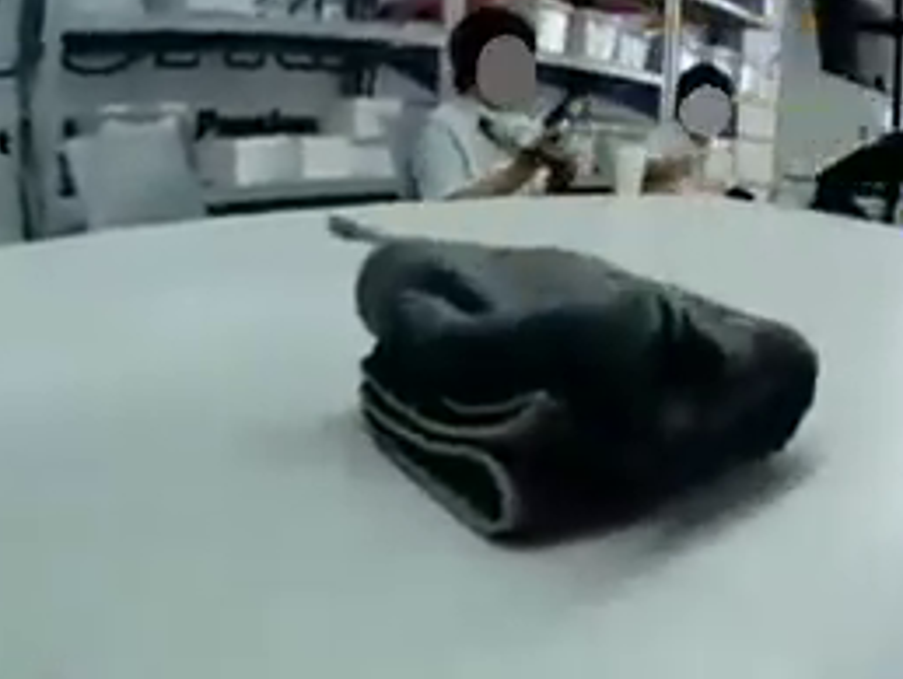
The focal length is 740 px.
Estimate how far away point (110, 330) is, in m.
0.504
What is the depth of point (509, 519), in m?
0.266
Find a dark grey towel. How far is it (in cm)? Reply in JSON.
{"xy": [554, 393], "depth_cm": 27.0}
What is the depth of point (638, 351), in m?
0.259
